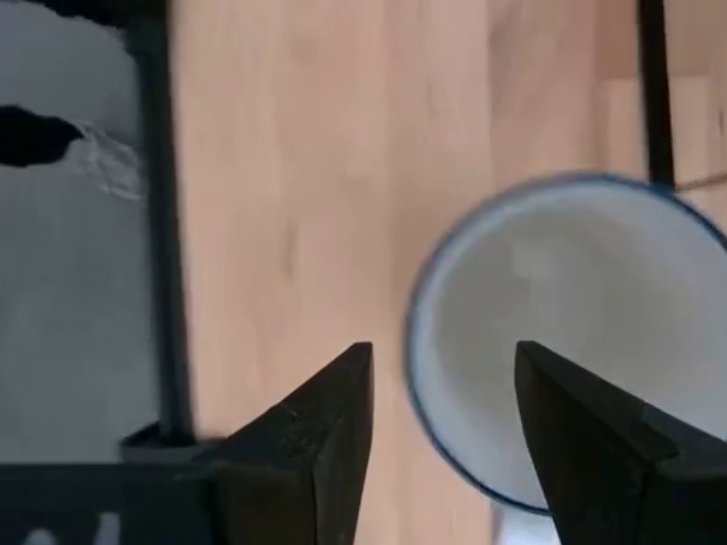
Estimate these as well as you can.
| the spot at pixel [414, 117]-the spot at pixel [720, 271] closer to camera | the spot at pixel [720, 271] |
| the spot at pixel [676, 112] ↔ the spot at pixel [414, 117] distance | 0.11 metres |
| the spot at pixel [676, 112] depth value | 0.20 metres |
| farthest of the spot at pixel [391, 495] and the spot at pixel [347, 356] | the spot at pixel [391, 495] |
